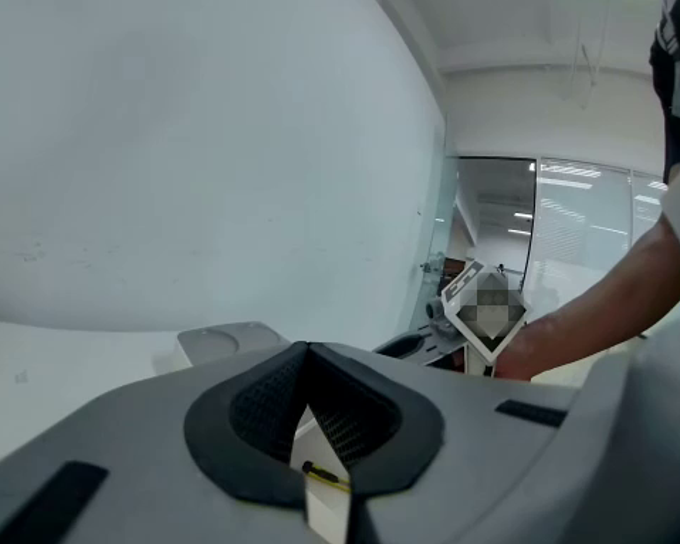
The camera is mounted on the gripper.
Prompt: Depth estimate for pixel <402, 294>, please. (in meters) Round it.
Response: Somewhere near 1.72 meters.

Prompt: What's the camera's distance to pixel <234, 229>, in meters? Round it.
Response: 0.55 meters or so.

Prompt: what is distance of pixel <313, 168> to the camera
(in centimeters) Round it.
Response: Maybe 70 centimeters.

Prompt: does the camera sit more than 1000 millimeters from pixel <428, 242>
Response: yep

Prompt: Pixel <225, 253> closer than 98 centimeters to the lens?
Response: yep

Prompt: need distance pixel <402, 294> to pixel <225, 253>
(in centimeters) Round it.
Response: They're about 145 centimeters apart.

